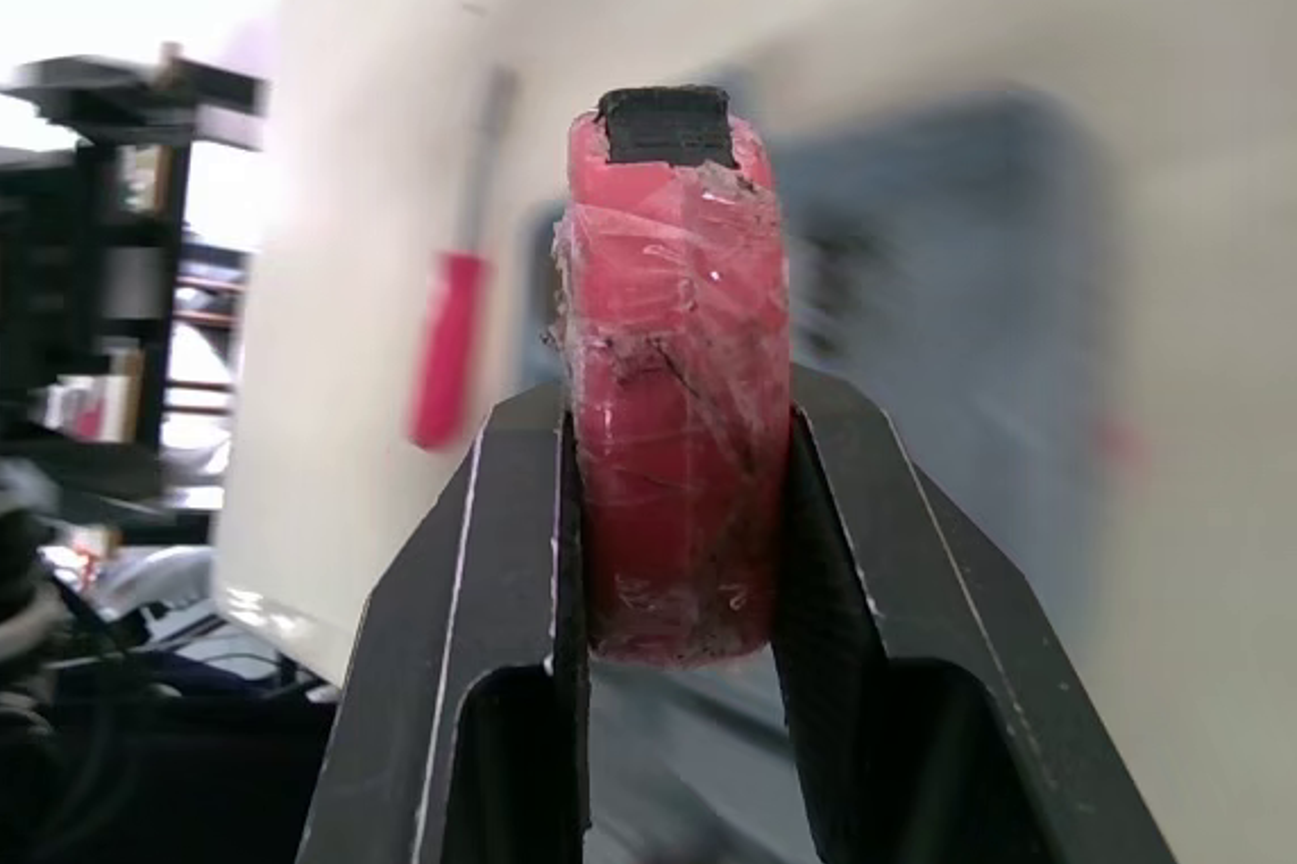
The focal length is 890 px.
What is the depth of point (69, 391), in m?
0.237
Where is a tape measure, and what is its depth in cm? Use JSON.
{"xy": [674, 255], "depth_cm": 7.2}
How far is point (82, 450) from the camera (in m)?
0.232
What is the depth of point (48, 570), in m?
0.340
